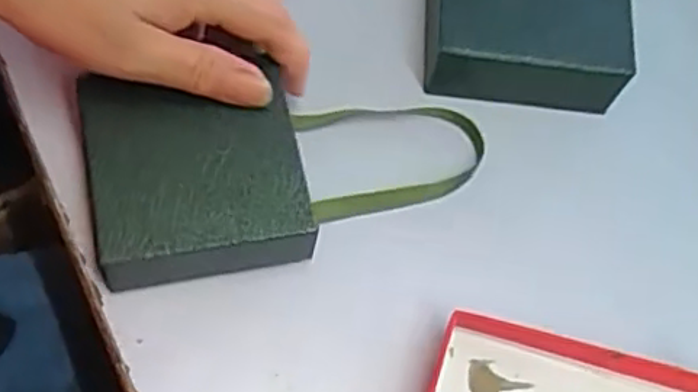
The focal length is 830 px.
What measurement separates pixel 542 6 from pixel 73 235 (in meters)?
0.255

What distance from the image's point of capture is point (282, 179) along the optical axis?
1.142ft

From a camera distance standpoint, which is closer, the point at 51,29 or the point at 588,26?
the point at 51,29

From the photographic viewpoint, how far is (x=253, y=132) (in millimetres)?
355

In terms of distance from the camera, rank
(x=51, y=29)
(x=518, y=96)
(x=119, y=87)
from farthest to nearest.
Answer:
(x=518, y=96) > (x=119, y=87) > (x=51, y=29)

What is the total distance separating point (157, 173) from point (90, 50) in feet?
0.185

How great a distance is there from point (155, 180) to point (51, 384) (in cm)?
22.3

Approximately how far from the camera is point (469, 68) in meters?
0.402

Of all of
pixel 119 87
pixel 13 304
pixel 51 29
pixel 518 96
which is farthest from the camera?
pixel 13 304

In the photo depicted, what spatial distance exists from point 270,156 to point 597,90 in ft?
0.543

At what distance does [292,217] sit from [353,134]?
3.33 inches

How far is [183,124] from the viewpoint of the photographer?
0.351 meters

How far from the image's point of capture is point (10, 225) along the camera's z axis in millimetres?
644

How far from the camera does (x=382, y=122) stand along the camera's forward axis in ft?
1.349

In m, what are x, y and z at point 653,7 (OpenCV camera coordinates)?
(0.152, -0.094, 0.440)

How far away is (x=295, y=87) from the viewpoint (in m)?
0.380

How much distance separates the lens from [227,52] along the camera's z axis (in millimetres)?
347

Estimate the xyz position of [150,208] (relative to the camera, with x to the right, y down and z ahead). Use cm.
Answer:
(-8.1, 0.5, 33.1)

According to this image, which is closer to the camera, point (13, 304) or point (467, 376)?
point (467, 376)

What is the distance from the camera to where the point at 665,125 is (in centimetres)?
42.7

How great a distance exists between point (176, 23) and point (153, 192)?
6.9cm

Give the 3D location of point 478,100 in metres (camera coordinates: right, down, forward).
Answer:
(0.063, -0.047, 0.423)

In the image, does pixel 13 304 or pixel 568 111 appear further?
pixel 13 304
